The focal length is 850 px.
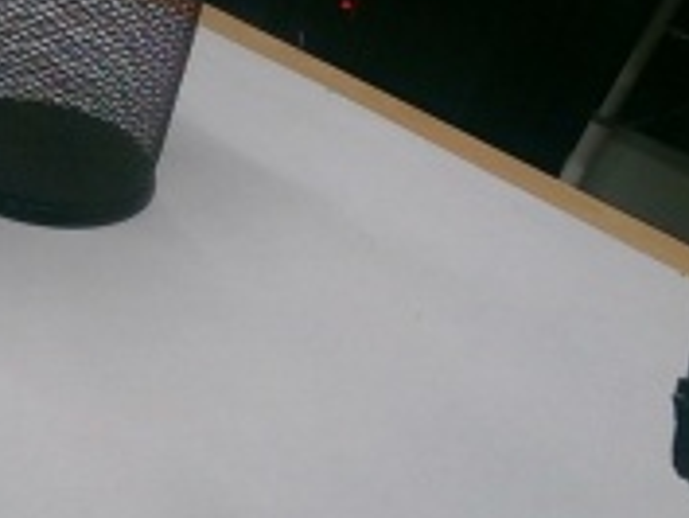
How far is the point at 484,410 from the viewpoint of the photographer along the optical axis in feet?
0.895

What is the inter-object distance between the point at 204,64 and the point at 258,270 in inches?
7.68

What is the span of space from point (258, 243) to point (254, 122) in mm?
111

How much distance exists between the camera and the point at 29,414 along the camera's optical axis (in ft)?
0.658

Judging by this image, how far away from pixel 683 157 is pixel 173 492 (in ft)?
5.408

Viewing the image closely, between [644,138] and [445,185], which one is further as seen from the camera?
[644,138]

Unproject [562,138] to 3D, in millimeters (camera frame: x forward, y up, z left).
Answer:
(1751, 239, -422)

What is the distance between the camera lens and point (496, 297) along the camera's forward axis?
1.113ft

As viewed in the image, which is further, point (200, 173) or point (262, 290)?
point (200, 173)

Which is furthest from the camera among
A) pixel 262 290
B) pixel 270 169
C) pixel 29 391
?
pixel 270 169

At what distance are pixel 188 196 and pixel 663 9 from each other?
145.4cm

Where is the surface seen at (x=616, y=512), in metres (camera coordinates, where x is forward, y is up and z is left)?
(0.255, -0.073, -0.077)

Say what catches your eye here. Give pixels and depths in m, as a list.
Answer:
- cup [56, 40]: 0.239 m

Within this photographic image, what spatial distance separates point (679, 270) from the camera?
1.405 feet

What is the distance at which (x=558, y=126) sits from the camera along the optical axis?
1746mm

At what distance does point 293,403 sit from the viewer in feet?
0.793

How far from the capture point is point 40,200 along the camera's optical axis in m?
0.266

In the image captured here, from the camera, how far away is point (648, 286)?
0.399 m
